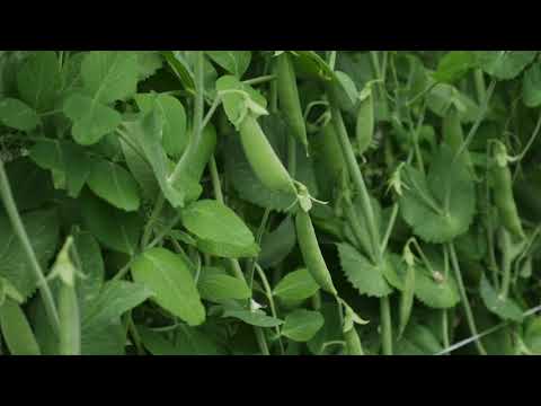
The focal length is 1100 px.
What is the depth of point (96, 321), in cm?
64.0
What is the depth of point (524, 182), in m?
0.98
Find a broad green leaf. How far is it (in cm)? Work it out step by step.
Location: (438, 199)
Endpoints: (433, 241), (446, 146)
Size in pixels = sqrt((446 - 433)^2 + (241 - 146)^2) = 96 px
Actual size ≈ 8.0 cm
Depth = focal length * actual size / size in pixels = 1100 * 8.0 / 96 = 91.7 cm
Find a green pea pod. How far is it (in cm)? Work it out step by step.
Location: (290, 97)
Endpoints: (281, 54), (307, 149)
Size in pixels = sqrt((307 - 281)^2 + (149 - 54)^2) = 98 px
Actual size ≈ 6.8 cm
Depth = focal length * actual size / size in pixels = 1100 * 6.8 / 98 = 76.3 cm
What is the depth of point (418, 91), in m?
0.93
